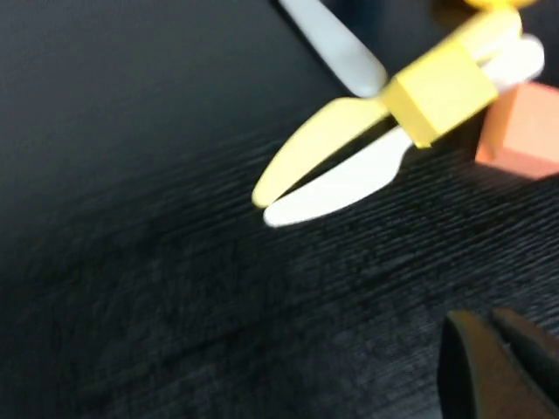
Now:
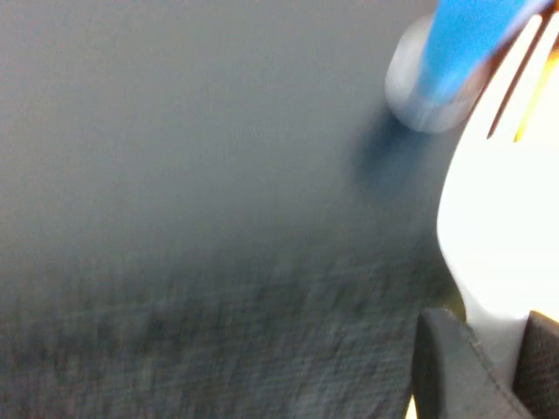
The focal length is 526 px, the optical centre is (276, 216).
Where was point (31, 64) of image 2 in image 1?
out of view
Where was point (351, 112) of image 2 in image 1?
out of view
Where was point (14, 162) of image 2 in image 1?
out of view
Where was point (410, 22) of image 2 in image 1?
out of view
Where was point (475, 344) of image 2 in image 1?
on the gripper
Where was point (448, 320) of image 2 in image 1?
on the gripper
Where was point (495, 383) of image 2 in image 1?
on the gripper
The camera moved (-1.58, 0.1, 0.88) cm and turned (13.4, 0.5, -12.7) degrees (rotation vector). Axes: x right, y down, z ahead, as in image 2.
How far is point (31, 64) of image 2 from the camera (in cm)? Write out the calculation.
In image 1: out of view, so can't triangulate
Depth ≈ 30.3 cm
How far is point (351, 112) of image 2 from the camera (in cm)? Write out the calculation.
In image 1: out of view, so can't triangulate
Depth ≈ 30.3 cm
